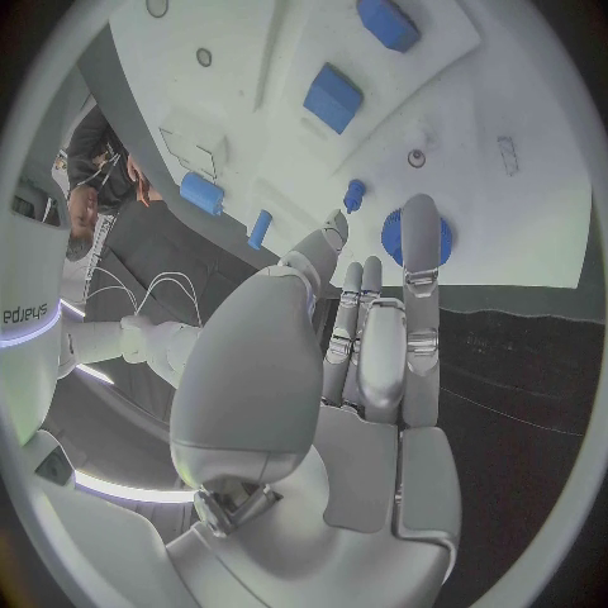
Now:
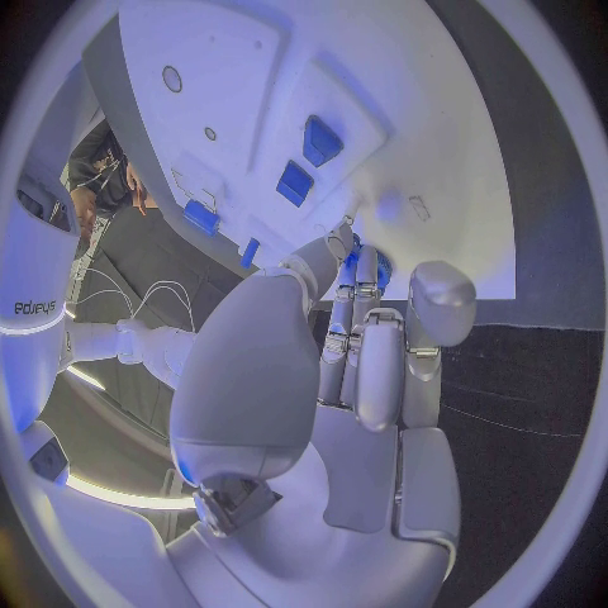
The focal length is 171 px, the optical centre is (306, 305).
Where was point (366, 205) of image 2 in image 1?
[436, 145]
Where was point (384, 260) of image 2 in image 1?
[446, 228]
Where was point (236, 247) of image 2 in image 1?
[243, 228]
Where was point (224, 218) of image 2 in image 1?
[228, 191]
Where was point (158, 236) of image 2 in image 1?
[165, 228]
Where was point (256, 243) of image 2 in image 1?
[268, 217]
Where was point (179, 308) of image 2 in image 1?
[185, 301]
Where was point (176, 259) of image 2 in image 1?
[184, 250]
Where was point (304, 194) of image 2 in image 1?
[352, 110]
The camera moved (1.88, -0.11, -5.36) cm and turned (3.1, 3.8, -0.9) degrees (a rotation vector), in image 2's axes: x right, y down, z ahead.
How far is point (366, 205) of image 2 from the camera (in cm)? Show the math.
Match in image 1: (436, 145)
Lens distortion: too large to triangulate
Estimated depth ≈ 12.3 cm
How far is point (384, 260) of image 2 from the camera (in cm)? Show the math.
Match in image 1: (446, 228)
Lens distortion: too large to triangulate
Estimated depth ≈ 15.8 cm
